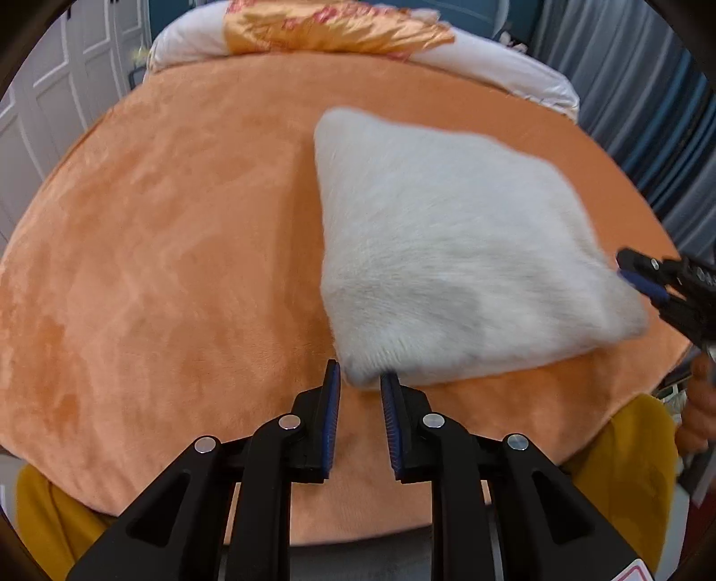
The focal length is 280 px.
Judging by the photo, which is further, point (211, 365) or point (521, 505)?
point (211, 365)

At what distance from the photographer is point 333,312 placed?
0.136 metres

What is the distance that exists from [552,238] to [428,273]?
115 mm

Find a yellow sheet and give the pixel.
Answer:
[626, 455]

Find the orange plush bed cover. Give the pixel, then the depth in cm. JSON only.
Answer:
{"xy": [179, 250], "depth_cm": 18.8}

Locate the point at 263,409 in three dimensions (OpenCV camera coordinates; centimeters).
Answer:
(-5.5, 6.3, 14.4)

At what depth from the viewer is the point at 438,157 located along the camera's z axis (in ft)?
0.586

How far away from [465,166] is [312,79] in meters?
0.466

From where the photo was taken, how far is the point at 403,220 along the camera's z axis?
13.9cm

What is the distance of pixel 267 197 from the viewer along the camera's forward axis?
230 millimetres

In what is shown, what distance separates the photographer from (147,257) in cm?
18.3

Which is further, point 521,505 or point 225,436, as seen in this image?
point 225,436

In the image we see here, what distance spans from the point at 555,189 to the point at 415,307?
199 mm

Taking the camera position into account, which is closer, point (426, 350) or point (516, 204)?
point (426, 350)

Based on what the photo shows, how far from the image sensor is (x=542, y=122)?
1.876 ft

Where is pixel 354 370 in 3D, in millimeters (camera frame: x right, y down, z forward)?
(-2, 32, 124)

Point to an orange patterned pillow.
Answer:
[331,27]

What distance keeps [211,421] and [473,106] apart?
690 mm

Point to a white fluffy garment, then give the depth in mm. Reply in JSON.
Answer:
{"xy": [451, 250], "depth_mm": 134}

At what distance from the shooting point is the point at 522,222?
15.7 centimetres

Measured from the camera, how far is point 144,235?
0.195 meters
